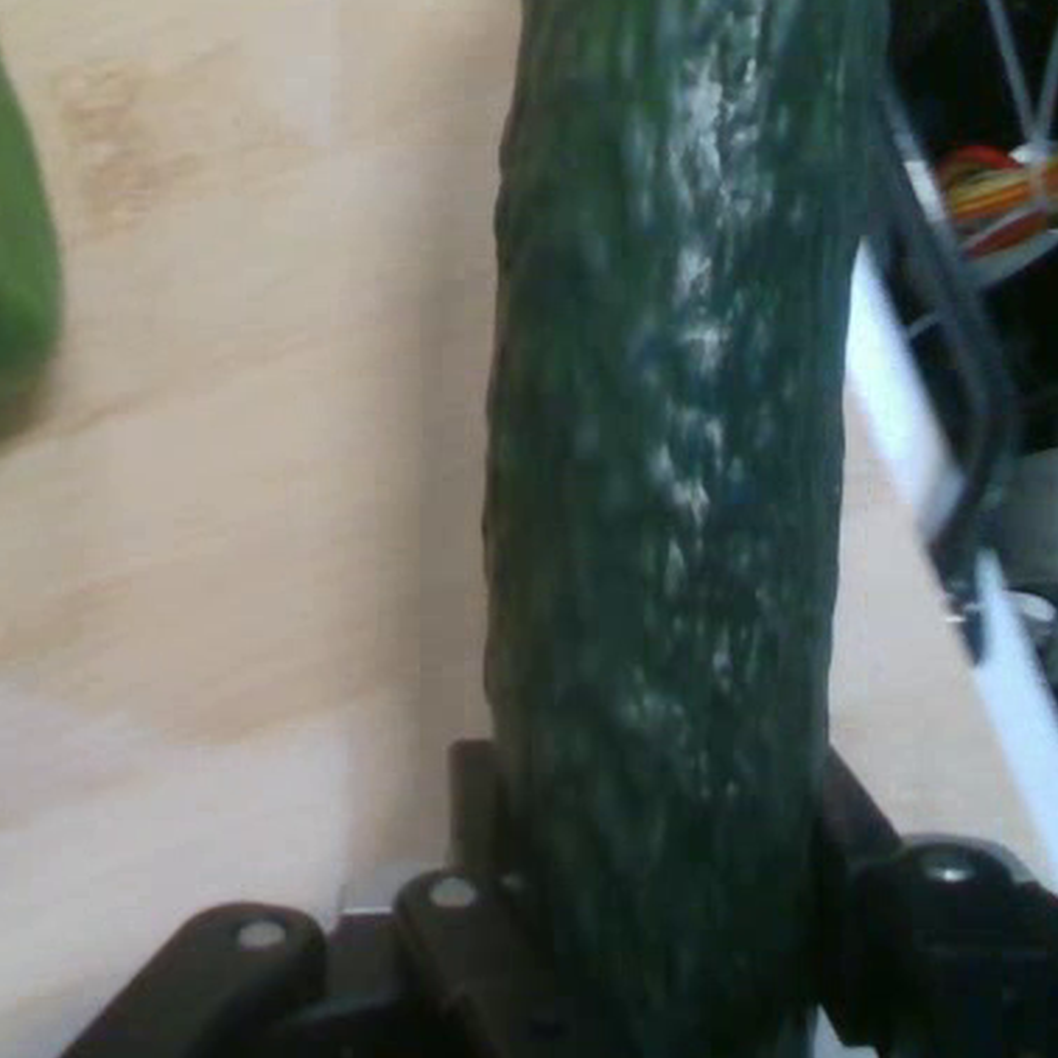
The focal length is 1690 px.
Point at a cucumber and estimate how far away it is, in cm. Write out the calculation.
Location: (681, 205)
Edge pixels: (488, 460), (837, 487)
Span in pixels = √((837 - 488)² + (487 - 460)²) = 350 px
Actual span ≈ 3.1 cm
Depth = focal length × actual span / span in pixels = 1690 × 3.1 / 350 = 15.0 cm
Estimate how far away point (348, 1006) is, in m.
0.131
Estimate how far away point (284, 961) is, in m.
0.131
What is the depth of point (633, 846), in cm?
14.7
